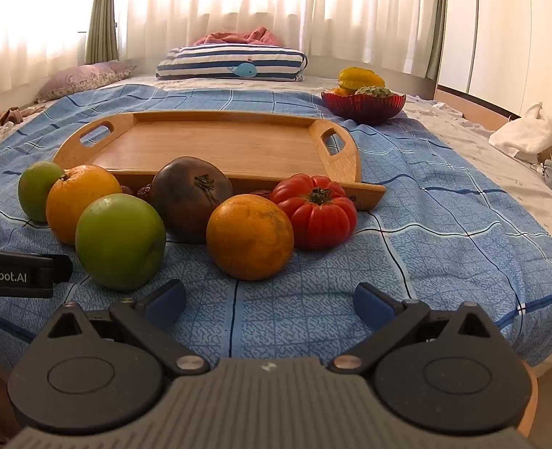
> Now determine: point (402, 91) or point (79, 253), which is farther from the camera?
point (402, 91)
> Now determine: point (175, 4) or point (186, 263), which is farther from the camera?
point (175, 4)
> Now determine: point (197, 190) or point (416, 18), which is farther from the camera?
point (416, 18)
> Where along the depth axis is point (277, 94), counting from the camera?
26.1in
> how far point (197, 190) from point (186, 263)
1.9in
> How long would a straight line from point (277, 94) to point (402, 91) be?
53.6in
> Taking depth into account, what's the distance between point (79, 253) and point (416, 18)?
81.1in
